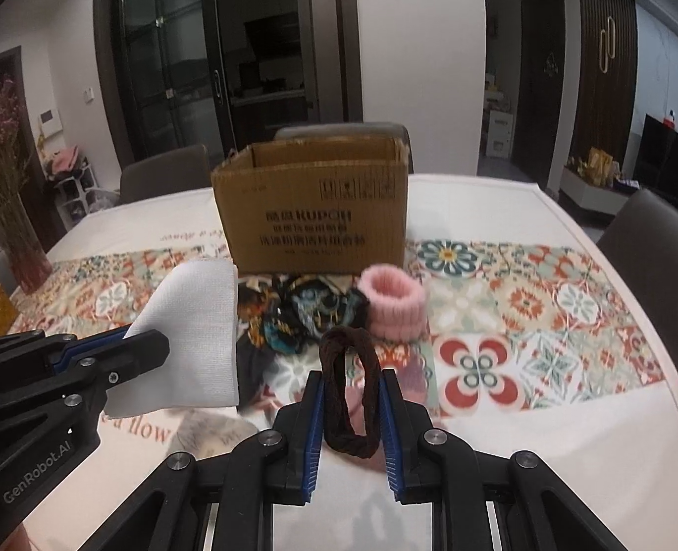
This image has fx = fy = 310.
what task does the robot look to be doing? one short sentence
It seems to be picking up small fabric items from the table, possibly to put them in the cardboard box.
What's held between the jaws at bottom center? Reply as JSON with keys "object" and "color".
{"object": "stretchy fabric loop, like a hair tie", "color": "dark brown"}
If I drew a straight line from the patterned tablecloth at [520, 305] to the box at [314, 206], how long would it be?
11 inches
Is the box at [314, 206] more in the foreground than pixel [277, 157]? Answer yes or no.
yes
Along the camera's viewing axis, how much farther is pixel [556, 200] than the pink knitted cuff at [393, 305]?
73 inches
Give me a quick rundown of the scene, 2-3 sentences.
An indoor dining area with a table covered by a white cloth that has a colorful patterned band across it. An open cardboard box stands on the table with several soft fabric items in front of it, including a fluffy pink ring. Black gripper arms reach in from the bottom and left, holding a dark brown loop and a white cloth, and chairs and doorways are visible behind.
